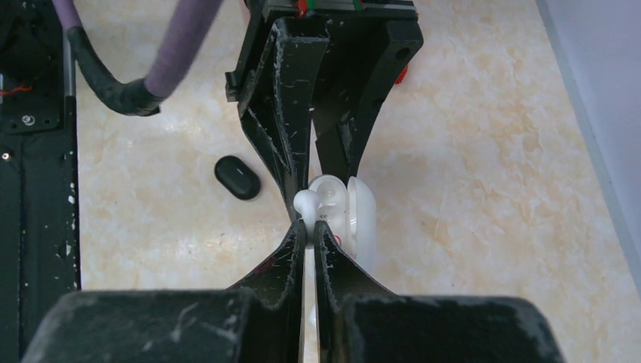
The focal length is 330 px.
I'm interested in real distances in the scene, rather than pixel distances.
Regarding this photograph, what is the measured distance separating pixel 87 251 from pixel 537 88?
660 mm

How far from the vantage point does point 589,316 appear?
41.9cm

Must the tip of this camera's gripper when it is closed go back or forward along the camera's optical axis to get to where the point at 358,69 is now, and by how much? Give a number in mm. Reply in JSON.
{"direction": "forward", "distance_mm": 24}

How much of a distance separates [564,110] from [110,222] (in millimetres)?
650

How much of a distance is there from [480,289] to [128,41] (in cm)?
59.3

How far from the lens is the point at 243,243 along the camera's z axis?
0.416 meters

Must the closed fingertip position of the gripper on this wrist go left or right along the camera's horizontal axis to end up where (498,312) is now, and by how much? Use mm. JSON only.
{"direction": "right", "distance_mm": 22}

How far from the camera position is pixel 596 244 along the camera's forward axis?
43.9 cm

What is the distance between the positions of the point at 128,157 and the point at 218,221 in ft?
0.492

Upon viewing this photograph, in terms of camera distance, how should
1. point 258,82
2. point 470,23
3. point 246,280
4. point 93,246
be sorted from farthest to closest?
point 470,23
point 93,246
point 258,82
point 246,280

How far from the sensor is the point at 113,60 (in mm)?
459

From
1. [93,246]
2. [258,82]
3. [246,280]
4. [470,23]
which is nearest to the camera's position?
[246,280]

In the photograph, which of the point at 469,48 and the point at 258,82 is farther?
the point at 469,48

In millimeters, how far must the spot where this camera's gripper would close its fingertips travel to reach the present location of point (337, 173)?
68

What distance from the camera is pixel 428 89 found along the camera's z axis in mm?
473

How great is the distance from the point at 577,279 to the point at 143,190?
58.2 centimetres

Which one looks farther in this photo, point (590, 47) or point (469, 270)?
point (590, 47)

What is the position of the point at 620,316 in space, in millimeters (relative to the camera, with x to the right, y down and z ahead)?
(390, 172, 421)

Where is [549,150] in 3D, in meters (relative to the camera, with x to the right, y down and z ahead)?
(0.327, -0.048, 0.463)

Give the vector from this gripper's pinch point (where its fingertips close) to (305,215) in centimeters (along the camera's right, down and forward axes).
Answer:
(-0.3, -0.6, -0.4)

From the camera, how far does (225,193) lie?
0.428 m

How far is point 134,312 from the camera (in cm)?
3.2

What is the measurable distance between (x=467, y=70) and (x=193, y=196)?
0.430 meters

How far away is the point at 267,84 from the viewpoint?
0.174 m

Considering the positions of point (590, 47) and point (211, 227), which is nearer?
point (211, 227)

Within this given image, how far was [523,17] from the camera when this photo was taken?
50.8 cm

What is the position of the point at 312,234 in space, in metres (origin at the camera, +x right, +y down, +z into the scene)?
(-0.003, 0.021, 0.134)
